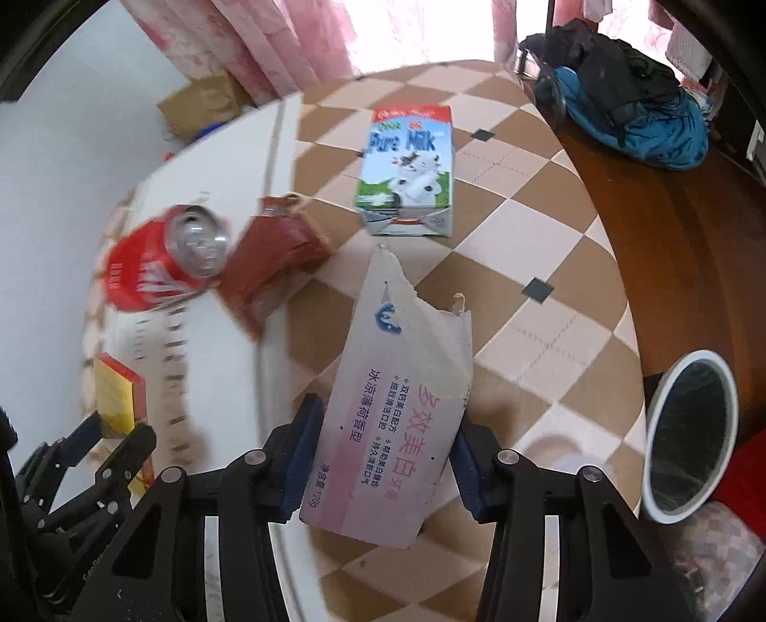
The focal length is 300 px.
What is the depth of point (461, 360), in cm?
10.1
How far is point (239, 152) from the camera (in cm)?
22.0
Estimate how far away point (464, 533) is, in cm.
12.5
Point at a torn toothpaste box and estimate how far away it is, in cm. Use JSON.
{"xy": [400, 416], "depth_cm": 9.8}
